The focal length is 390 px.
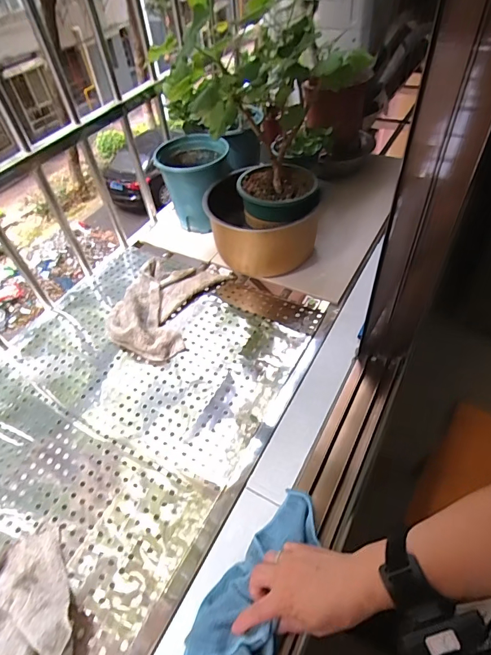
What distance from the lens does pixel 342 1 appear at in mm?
881

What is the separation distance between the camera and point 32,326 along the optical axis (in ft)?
2.510

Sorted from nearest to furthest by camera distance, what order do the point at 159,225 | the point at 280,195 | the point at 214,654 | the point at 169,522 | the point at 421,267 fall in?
1. the point at 214,654
2. the point at 169,522
3. the point at 280,195
4. the point at 421,267
5. the point at 159,225

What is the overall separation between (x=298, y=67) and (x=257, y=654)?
83.2 cm

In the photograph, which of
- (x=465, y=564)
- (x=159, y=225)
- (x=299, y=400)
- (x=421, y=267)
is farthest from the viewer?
(x=159, y=225)

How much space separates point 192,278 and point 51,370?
319mm

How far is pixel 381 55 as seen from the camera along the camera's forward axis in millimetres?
961

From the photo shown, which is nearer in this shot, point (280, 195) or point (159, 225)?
point (280, 195)

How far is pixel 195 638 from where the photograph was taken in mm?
411

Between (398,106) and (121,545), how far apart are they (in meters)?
1.575

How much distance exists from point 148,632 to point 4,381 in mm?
474

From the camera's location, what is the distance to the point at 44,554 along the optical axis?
0.508 metres

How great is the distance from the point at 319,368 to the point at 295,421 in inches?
4.25

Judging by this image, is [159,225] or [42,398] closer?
[42,398]

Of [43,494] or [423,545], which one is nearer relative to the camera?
[423,545]

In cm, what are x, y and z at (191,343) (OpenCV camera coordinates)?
(-9.9, 2.9, 71.3)

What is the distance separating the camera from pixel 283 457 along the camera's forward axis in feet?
1.872

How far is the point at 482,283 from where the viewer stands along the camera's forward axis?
59.23 inches

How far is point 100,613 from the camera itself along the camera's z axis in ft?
1.514

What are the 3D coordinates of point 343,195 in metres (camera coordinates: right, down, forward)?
(0.247, -0.331, 0.972)

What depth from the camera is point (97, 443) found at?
603mm

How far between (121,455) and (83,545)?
4.86 inches

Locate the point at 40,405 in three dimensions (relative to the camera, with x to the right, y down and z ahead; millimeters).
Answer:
(-349, 133, 659)
